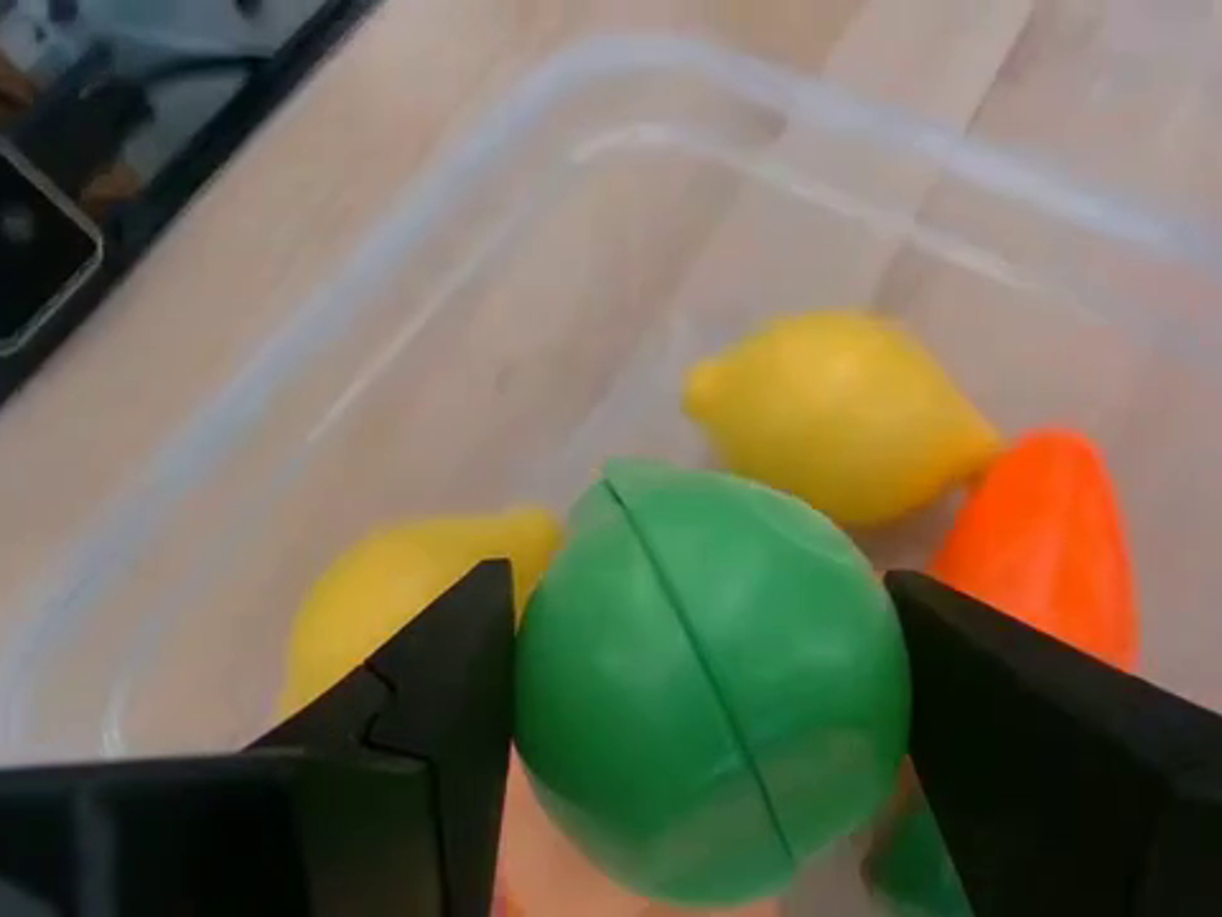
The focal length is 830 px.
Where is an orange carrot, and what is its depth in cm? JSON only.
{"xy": [1032, 556], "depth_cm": 12.3}
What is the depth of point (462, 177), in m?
0.24
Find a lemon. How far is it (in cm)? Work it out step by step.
Location: (836, 416)
Edges: (768, 326), (909, 511)
Size in the image = √((909 − 768)² + (511 − 326)²) = 233 px
Physical size ≈ 4.7 cm
Distance = focal length × physical size ÷ size in the image = 830 × 4.7 ÷ 233 = 16.7 cm
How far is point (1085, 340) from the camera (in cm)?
19.6
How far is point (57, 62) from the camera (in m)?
0.23
